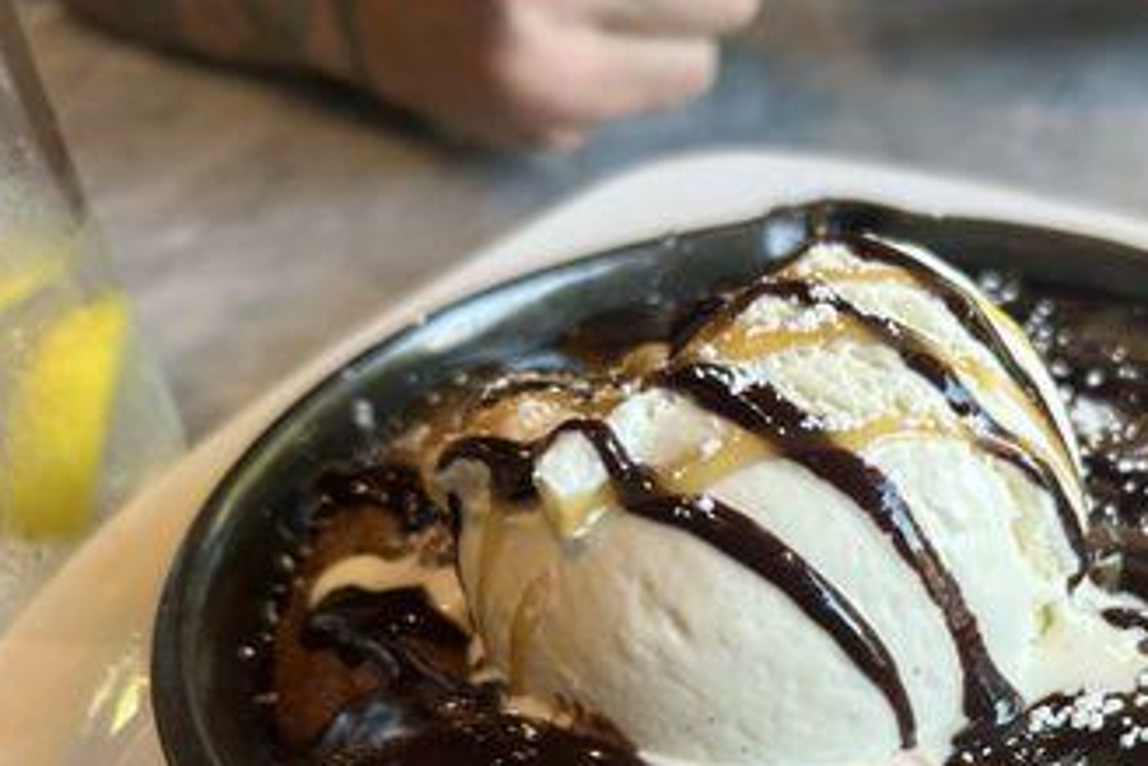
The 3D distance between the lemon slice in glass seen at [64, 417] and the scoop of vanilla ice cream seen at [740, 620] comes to 151 millimeters.
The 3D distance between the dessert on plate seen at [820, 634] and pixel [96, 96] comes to 306 millimeters.
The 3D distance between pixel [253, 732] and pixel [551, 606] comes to 47 millimeters.
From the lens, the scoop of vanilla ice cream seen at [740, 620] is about 340 millimeters away.
